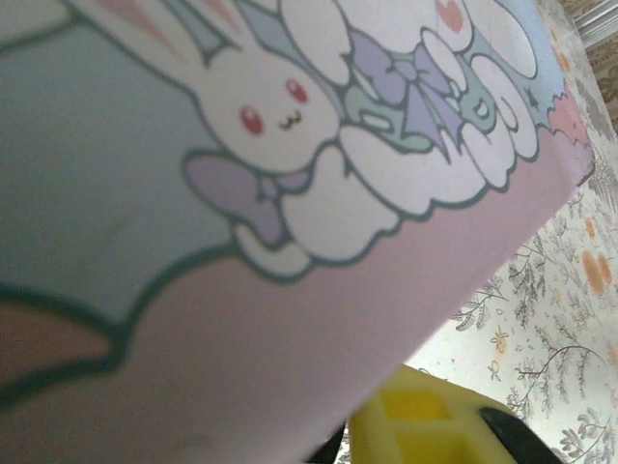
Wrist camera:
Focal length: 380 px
For my depth test, please say which of the spot at (436, 362) and the spot at (553, 375) is the farther object.
the spot at (553, 375)
Along the viewing direction, how far away is the spot at (534, 364)? In cm, please.
approximately 20.5 centimeters
What's the depth to the spot at (494, 384)? In cm, please.
approximately 17.5 centimeters
Estimate how far from the lens the spot at (563, 438) is. In cm, please.
approximately 20.1 centimeters
Tell me which of the spot at (578, 361) and the spot at (478, 362) is more distant from the lens.
the spot at (578, 361)
